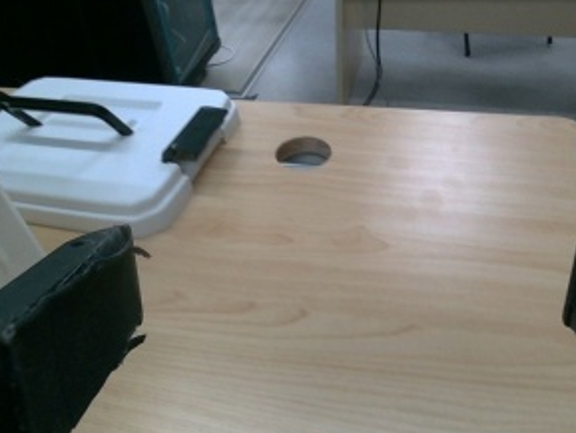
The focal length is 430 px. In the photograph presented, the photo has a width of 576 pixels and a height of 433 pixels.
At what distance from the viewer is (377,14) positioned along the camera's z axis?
1.307 metres

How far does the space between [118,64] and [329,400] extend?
4.569 feet

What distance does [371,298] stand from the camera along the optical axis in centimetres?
26.6

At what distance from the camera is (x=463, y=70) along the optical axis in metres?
1.740

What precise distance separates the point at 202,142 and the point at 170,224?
0.067 metres

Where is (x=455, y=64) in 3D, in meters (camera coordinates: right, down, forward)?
(0.709, -0.641, 1.783)

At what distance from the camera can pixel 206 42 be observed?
178.5cm

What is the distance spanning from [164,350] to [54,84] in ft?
1.111

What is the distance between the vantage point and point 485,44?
6.233 ft

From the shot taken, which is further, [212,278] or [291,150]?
[291,150]

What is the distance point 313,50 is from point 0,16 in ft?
3.851

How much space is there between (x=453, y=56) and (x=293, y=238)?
1830 mm

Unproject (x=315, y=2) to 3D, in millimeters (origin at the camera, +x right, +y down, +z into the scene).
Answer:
(155, -1163, 2345)

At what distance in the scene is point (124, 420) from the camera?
0.227 metres

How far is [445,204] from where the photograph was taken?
0.318 meters

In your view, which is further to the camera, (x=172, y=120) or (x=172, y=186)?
(x=172, y=120)

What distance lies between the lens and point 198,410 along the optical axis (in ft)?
0.744

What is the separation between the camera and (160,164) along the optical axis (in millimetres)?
338

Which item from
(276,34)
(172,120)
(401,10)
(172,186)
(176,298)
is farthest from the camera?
(276,34)

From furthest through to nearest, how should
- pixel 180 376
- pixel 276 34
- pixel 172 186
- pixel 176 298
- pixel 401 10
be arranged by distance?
pixel 276 34, pixel 401 10, pixel 172 186, pixel 176 298, pixel 180 376

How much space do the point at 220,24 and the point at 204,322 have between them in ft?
7.216

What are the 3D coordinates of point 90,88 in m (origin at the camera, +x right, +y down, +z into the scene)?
(-0.197, -0.128, 0.445)

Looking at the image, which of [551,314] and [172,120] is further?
[172,120]
